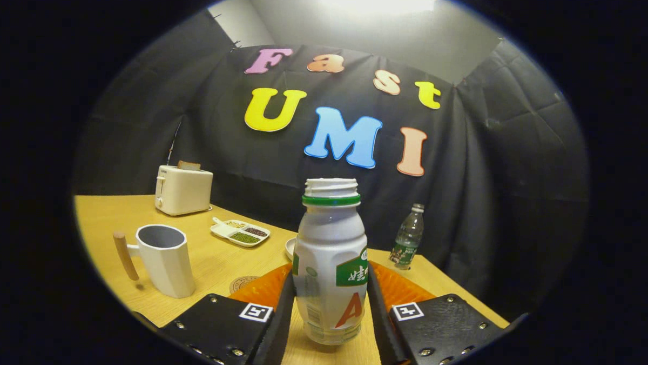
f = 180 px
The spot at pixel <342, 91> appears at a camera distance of 0.881m.
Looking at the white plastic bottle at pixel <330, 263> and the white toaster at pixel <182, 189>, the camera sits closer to the white plastic bottle.
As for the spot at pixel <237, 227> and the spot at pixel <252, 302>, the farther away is the spot at pixel <237, 227>.
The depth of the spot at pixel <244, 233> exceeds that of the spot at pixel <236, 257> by 0.123m.
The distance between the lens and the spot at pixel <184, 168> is 0.539m.
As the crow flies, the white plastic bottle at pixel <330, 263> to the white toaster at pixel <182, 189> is 0.672m.
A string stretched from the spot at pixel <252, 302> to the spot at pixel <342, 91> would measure 1.059m.
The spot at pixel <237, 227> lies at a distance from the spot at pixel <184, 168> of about 0.362m.
